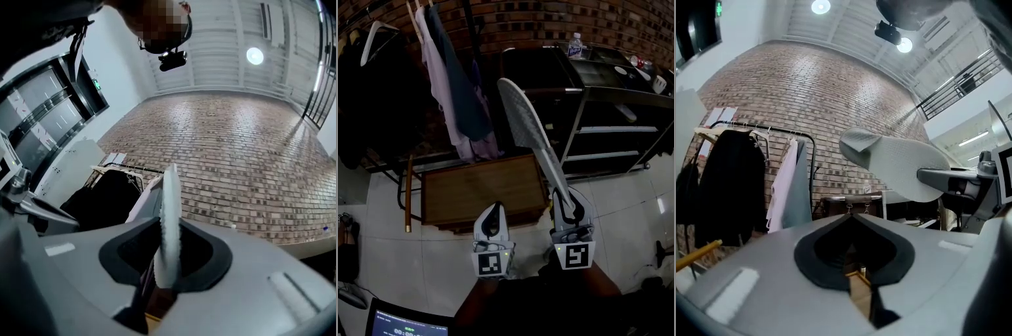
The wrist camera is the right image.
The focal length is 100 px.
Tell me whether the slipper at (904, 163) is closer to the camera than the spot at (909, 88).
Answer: yes
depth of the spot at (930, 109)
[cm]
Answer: That's 240.6 cm.
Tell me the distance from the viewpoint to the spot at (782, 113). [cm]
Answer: Approximately 93.6 cm.
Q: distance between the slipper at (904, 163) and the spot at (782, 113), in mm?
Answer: 1257 mm or so.
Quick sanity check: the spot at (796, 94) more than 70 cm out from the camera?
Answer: yes
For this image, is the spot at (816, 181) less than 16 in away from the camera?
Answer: no
